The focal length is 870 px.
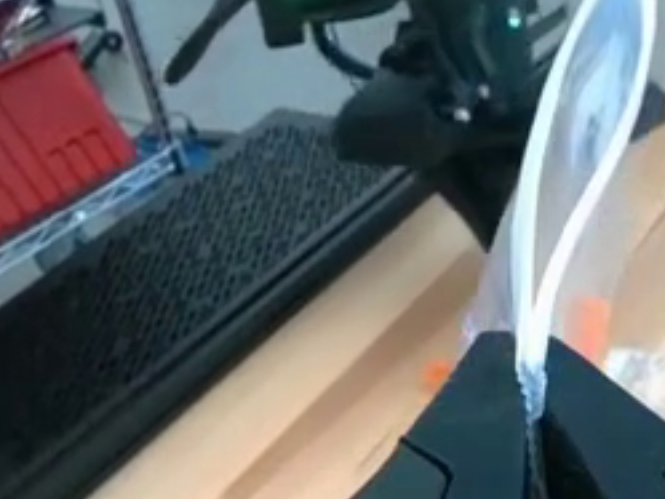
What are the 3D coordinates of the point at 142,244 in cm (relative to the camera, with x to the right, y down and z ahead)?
(-17.6, -0.6, 85.3)

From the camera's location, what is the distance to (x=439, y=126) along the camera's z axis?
1.264 feet

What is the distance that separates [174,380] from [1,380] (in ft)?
1.107

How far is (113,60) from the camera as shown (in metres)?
2.945

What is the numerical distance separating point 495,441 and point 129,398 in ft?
1.216

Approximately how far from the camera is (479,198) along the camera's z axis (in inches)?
16.89

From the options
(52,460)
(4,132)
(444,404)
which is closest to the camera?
(444,404)

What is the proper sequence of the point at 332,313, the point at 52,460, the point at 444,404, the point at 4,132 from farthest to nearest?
the point at 4,132 → the point at 332,313 → the point at 52,460 → the point at 444,404

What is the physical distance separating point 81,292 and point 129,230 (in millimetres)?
100

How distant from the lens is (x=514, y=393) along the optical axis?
85 millimetres

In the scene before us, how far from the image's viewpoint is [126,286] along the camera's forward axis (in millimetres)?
795

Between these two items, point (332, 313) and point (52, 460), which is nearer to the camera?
point (52, 460)

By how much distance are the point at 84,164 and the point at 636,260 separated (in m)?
1.023

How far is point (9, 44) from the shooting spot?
56.43 inches

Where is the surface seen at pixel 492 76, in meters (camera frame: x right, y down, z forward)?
(0.074, -0.080, 0.391)

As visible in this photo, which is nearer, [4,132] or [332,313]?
[332,313]

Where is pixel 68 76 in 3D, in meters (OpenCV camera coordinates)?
(-0.387, -0.259, 1.338)

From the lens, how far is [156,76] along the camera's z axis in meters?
1.327

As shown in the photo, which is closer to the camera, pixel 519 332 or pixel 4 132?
pixel 519 332

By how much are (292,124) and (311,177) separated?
5.50 inches

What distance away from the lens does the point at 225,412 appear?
43.1 centimetres

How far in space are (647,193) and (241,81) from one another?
2.317 meters

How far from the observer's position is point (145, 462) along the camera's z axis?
1.351ft
